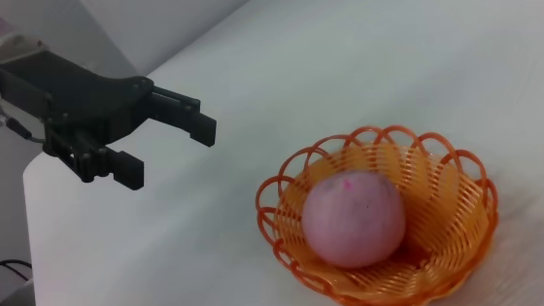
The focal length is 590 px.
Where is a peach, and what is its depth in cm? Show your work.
Location: (355, 219)
Edge pixels: (353, 170), (353, 268)
Span in pixels = 268 − 170 = 98 px
Real span ≈ 6.1 cm
Depth = focal length × real span / span in pixels = 590 × 6.1 / 98 = 36.7 cm
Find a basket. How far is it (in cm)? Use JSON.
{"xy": [457, 231], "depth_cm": 35.1}
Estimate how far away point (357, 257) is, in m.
0.359
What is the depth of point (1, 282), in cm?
110.1
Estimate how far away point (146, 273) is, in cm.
49.5
